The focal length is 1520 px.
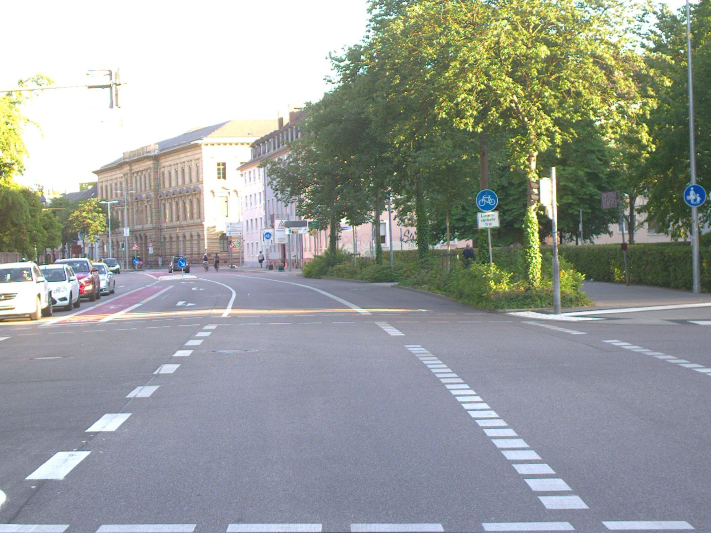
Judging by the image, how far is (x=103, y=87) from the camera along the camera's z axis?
3489 centimetres

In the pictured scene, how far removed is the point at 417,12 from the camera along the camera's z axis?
39.7 meters

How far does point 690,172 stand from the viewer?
1822 inches

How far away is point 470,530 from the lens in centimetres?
840

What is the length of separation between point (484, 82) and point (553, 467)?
25.2m

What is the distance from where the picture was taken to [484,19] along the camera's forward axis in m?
35.7

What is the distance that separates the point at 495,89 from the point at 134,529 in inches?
1214

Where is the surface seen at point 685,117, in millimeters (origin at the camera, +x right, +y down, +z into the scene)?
(9969, -4453, 46007)

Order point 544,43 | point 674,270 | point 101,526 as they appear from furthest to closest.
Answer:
point 674,270 → point 544,43 → point 101,526

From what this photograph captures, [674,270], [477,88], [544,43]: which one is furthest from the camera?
[674,270]

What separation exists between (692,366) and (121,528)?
39.1ft

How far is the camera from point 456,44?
3689 cm

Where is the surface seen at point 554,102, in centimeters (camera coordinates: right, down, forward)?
(478, -391, 3647)

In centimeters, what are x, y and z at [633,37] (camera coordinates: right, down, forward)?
(650, -533, 3565)

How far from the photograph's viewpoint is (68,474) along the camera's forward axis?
1056cm

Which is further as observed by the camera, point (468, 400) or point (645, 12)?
point (645, 12)

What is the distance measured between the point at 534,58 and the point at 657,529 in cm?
2993

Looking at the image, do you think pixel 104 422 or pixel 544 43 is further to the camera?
pixel 544 43

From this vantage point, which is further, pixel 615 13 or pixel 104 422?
pixel 615 13

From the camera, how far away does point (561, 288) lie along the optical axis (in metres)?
37.1

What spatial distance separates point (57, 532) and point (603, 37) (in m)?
29.1

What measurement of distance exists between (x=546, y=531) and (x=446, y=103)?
30.9 m

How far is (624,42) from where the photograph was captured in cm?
3630
